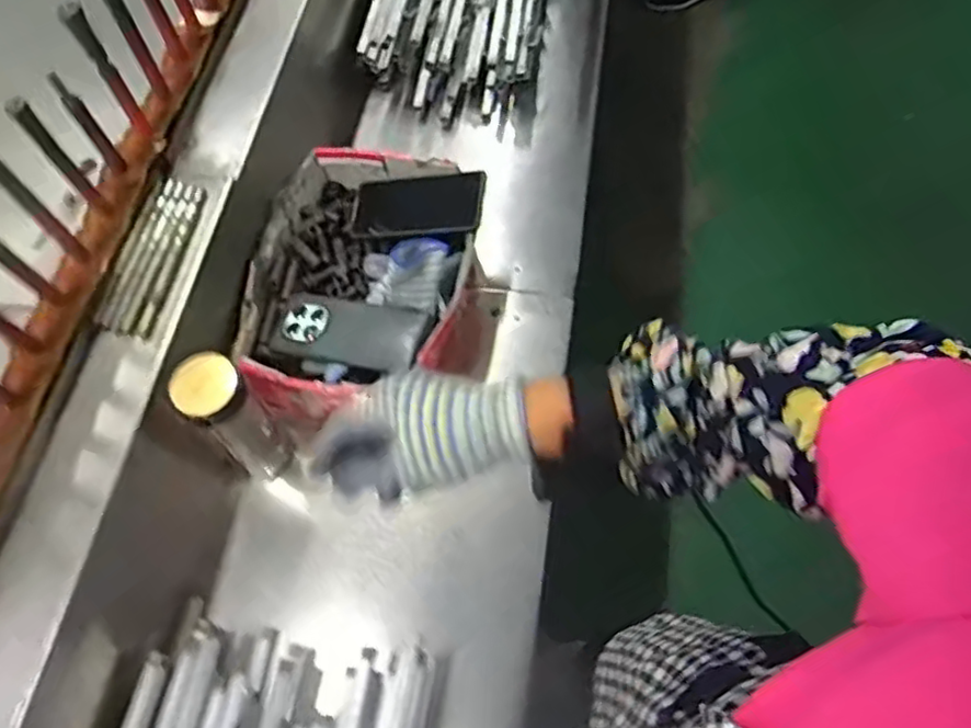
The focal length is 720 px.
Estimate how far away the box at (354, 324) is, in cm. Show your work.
Opposite edges: (312, 150), (312, 436)
True span: about 32.0 cm
Span in pixels = 436 - 150 = 286 px
Depth = focal length * true span / span in pixels = 720 * 32.0 / 286 = 80.6 cm
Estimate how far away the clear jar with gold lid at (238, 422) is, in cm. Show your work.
Opposite edges: (179, 363), (286, 468)
True span: about 14.7 cm
Span in pixels = sqrt((286 - 179)^2 + (468 - 363)^2) = 150 px
Depth = focal length * true span / span in pixels = 720 * 14.7 / 150 = 70.6 cm
